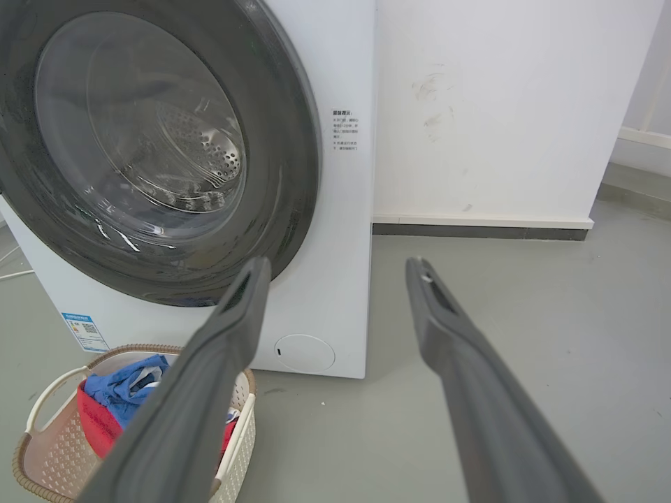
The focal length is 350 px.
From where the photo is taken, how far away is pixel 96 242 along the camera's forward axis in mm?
518

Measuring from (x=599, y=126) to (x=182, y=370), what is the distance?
3.838 feet

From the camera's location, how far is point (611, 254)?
1.027 m

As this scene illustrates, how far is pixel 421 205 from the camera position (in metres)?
1.081

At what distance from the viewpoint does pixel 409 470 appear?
21.98 inches

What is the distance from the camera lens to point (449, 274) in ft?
3.206

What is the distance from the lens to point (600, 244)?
3.542ft

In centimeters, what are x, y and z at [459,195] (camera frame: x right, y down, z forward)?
(37.2, -16.8, 105.2)

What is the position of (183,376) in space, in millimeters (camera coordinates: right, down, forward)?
(-31, 26, 71)

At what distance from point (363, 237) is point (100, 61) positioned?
0.404 m

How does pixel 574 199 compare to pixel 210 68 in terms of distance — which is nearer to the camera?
pixel 210 68

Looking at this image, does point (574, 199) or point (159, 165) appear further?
point (574, 199)

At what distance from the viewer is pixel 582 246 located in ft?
3.511

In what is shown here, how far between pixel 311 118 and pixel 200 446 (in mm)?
347

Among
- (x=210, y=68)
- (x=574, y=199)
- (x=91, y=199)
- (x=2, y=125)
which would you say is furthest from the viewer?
(x=574, y=199)

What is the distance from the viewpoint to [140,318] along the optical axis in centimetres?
64.0

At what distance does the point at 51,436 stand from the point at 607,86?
1345mm

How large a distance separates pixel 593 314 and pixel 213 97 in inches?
36.91

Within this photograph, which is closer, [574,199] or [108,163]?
[108,163]

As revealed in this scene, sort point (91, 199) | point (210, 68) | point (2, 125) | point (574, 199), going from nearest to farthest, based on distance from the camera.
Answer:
point (210, 68) → point (2, 125) → point (91, 199) → point (574, 199)

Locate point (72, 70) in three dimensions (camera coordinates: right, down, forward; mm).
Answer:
(-343, -235, 434)

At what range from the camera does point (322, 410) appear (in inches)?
25.53

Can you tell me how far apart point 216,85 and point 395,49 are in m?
0.623
